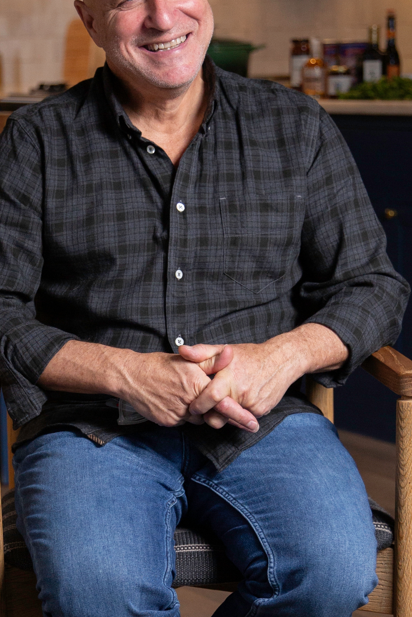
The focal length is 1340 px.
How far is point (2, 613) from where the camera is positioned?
168cm

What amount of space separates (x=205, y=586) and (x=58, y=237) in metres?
0.51

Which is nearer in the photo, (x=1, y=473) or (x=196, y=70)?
(x=196, y=70)

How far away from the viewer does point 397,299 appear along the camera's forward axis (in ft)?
6.10

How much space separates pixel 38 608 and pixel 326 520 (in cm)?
39

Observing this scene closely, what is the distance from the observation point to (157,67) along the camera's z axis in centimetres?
183

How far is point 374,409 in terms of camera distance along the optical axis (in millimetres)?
3800

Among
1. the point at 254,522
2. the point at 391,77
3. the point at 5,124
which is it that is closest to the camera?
the point at 254,522

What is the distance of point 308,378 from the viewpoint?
1.95 meters

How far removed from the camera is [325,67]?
416cm

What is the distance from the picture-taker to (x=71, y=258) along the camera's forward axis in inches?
71.9

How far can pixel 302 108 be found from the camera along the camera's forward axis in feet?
6.29

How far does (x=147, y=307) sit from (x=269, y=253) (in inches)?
7.5

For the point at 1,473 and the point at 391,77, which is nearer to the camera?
the point at 1,473

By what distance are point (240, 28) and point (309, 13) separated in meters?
0.37

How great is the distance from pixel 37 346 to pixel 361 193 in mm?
528

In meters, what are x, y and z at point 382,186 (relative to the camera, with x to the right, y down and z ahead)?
(0.48, -0.33, 3.63)

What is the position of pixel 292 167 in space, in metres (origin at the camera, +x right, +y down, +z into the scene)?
(0.12, -0.20, 1.88)

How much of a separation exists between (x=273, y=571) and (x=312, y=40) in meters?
3.07

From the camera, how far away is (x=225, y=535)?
67.2 inches

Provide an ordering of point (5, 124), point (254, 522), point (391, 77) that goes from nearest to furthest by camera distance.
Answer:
point (254, 522), point (5, 124), point (391, 77)

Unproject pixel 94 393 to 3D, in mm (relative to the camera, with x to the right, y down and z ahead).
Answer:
(-146, 110, 1739)
